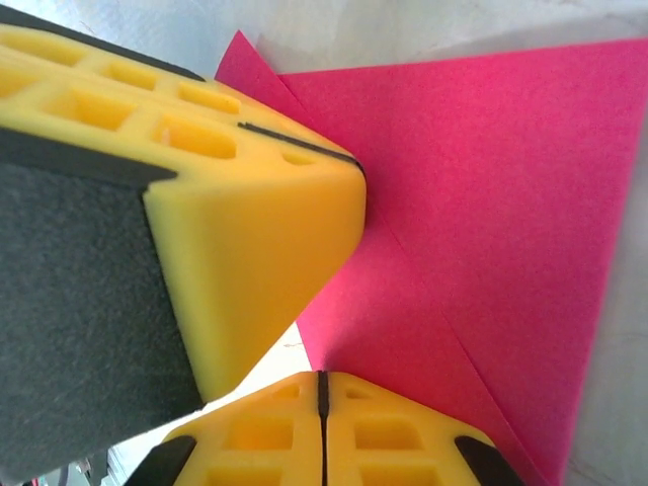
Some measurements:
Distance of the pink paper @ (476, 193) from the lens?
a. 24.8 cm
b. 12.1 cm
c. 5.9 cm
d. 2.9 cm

c.

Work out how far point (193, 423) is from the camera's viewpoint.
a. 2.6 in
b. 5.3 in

a.

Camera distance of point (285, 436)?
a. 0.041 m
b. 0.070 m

b.

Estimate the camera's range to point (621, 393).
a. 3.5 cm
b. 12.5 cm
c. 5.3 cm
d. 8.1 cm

c.

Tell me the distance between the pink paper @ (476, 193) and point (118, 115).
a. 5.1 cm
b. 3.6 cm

a.

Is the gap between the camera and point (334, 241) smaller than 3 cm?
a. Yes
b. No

b.

